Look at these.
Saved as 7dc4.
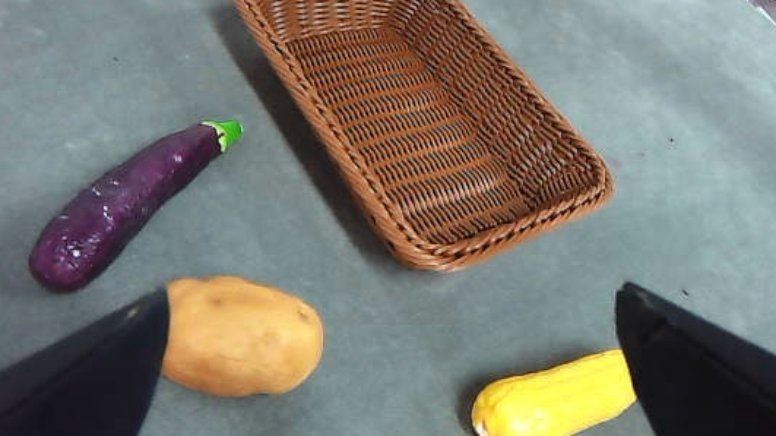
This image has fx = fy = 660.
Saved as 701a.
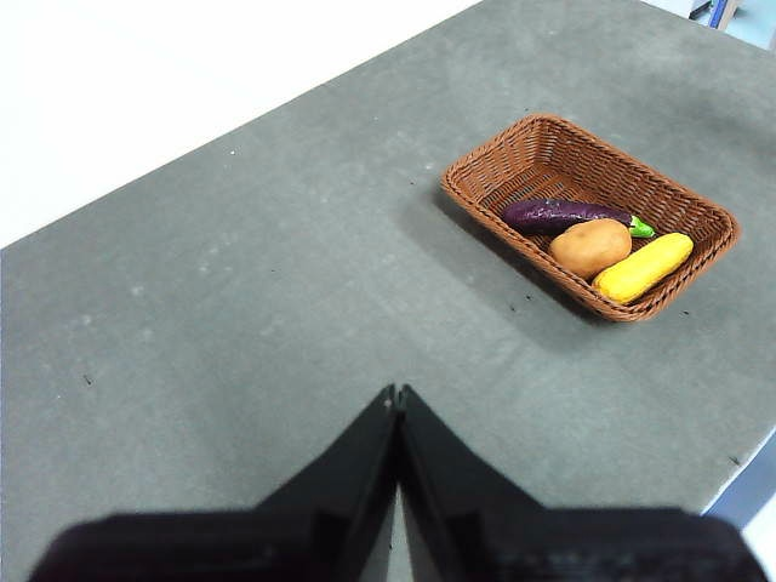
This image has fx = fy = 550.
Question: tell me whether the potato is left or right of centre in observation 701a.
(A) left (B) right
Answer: B

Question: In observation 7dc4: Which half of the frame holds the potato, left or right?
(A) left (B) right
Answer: A

